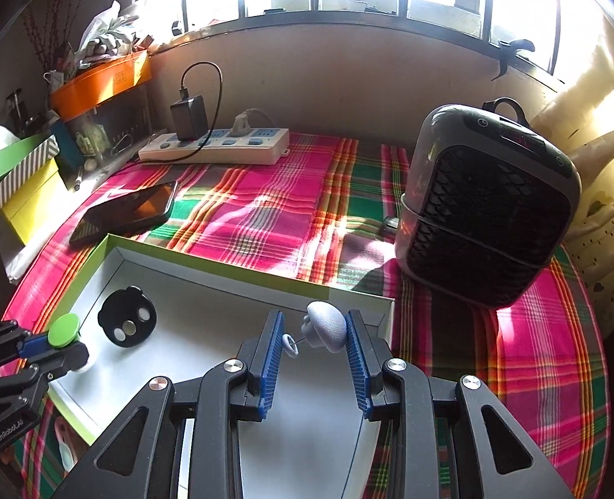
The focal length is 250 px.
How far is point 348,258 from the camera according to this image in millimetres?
202

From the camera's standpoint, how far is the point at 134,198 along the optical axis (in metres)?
0.26

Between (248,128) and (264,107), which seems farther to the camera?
(264,107)

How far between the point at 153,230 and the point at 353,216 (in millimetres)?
208

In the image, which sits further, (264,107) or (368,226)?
(264,107)

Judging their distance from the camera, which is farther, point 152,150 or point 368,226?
point 152,150

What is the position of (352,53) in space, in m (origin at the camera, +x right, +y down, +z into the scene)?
(0.070, -0.308, 0.302)

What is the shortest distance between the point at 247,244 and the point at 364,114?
307mm

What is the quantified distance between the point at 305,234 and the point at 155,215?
0.16 m

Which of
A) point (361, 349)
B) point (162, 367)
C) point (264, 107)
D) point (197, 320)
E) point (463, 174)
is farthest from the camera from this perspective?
point (264, 107)

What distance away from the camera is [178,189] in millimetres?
282

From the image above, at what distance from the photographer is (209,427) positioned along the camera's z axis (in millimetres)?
51

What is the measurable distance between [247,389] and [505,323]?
0.20 meters

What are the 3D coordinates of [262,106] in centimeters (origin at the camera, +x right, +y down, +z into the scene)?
(-8.4, -26.4, 40.8)

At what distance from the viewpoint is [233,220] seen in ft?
0.76

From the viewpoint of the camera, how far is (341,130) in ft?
1.31

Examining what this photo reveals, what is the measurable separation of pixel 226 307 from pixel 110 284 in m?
0.13

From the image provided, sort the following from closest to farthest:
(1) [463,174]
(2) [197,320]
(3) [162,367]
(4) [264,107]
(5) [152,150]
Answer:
(1) [463,174], (3) [162,367], (2) [197,320], (5) [152,150], (4) [264,107]

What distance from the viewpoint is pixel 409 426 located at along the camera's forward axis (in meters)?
0.05

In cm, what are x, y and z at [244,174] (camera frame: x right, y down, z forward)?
(-7.7, -9.3, 29.6)

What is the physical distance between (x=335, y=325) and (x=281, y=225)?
142 millimetres

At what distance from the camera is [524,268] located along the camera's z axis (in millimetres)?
116

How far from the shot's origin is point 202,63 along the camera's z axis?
27.4cm
